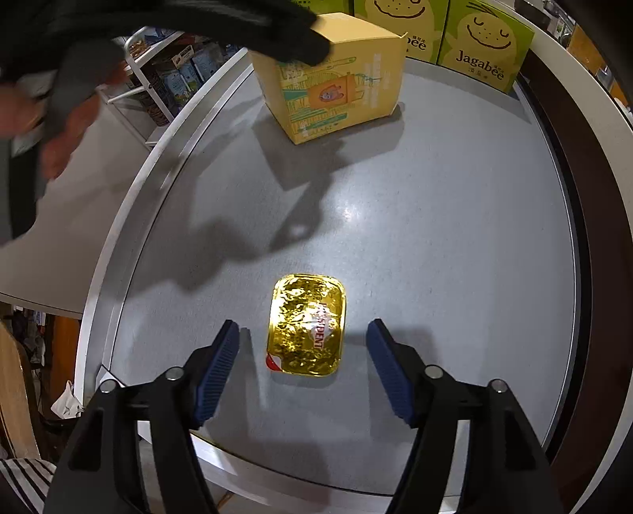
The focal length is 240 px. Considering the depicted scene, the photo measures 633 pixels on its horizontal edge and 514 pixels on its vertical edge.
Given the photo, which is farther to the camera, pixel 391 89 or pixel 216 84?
pixel 216 84

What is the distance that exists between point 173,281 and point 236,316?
0.053 meters

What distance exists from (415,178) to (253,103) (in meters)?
0.159

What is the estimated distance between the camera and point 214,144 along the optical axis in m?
0.177

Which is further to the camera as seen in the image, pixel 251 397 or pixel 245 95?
pixel 245 95

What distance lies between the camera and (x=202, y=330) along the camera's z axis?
13.5 cm

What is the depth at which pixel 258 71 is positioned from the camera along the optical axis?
13.6 cm

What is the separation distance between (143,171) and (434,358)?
0.809 ft

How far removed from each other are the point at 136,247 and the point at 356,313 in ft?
0.553

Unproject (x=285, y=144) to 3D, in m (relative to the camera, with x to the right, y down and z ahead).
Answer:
(-0.015, -0.091, 0.165)

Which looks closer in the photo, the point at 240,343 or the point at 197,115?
the point at 240,343

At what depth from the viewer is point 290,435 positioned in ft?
0.368

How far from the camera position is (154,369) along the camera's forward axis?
0.132 meters

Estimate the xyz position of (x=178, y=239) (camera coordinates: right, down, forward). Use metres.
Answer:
(-0.089, -0.019, 0.155)

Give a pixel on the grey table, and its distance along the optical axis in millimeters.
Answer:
(454, 237), 131 millimeters

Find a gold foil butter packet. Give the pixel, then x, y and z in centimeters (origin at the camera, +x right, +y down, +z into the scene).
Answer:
(305, 324), at (0.0, 2.7, 11.2)

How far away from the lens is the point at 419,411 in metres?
0.061

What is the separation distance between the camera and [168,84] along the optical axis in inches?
17.54

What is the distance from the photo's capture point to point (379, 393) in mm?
113
